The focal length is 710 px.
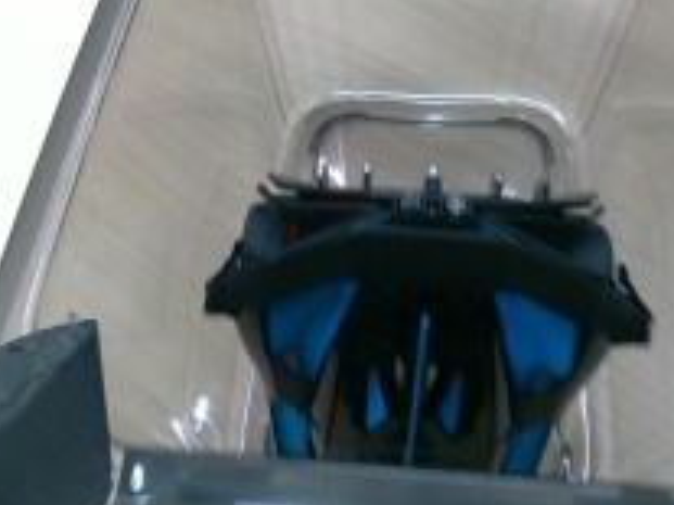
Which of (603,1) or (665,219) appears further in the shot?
(603,1)

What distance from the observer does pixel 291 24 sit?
0.363 metres

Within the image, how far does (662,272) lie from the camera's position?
0.272 metres

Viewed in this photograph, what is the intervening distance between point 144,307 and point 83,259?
0.038m

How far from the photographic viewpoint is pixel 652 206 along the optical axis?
0.289 meters

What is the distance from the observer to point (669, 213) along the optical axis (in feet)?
0.941

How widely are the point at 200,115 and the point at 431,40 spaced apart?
0.117 metres

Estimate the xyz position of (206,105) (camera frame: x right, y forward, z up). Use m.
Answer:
(-0.060, 0.336, 0.068)

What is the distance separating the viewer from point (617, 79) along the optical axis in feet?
1.079

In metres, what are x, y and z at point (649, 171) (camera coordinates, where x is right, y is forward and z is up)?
(0.132, 0.299, 0.034)

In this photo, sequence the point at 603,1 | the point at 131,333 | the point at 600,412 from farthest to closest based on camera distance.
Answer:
the point at 603,1
the point at 131,333
the point at 600,412

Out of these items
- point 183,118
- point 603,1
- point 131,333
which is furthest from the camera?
point 603,1

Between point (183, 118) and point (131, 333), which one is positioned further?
point (183, 118)

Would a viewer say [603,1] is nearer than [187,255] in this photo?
No

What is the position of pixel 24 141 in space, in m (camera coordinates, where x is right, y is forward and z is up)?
(-0.144, 0.334, 0.051)

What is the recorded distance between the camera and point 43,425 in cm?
7.4

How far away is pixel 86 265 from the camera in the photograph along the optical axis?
292 millimetres

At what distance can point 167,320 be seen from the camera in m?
0.275

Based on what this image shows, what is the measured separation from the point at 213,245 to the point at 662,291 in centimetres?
17.8

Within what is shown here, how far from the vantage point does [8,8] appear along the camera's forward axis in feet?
1.269

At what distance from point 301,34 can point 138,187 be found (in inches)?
4.51

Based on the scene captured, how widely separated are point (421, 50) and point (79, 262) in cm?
18.6

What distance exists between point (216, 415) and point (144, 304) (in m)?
0.057
